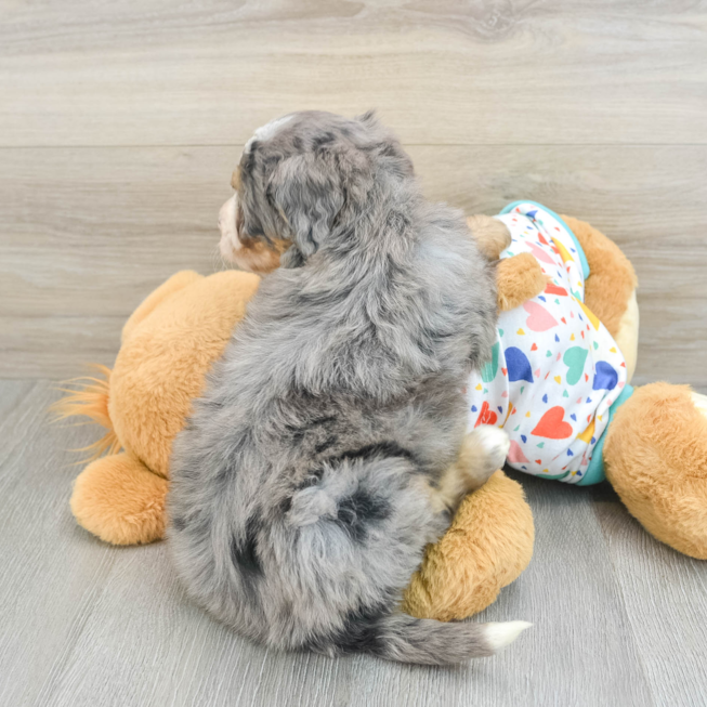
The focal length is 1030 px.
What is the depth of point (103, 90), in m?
0.721
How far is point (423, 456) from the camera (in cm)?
56.4
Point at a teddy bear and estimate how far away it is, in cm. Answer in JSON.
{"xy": [493, 522], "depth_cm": 59.0}
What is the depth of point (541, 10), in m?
0.676
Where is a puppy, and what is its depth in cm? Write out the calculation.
Location: (337, 402)
Endpoints: (319, 649), (354, 120)
Size in pixels = √((354 − 319)² + (649 − 120)²) = 530 px
True size ≈ 28.6 cm
Depth = focal length × true size / size in pixels = 1030 × 28.6 / 530 = 55.6 cm
